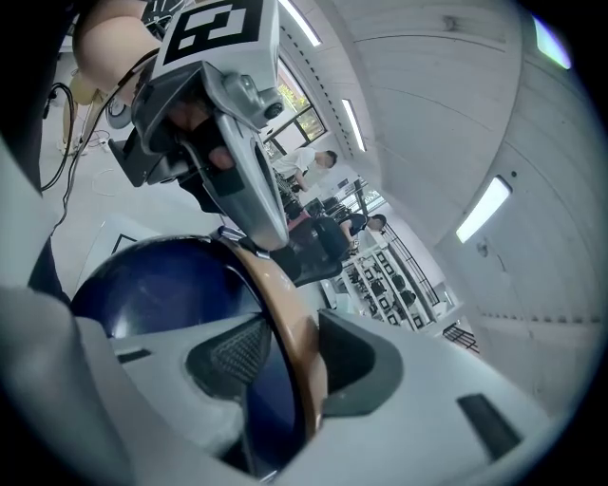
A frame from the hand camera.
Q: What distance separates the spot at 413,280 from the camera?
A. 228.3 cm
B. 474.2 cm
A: A
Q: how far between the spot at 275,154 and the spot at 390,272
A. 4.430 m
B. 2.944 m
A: A
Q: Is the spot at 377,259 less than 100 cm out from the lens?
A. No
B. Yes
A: A
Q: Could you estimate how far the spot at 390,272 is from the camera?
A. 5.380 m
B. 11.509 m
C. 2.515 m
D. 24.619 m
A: C
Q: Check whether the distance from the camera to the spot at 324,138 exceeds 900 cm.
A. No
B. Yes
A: A
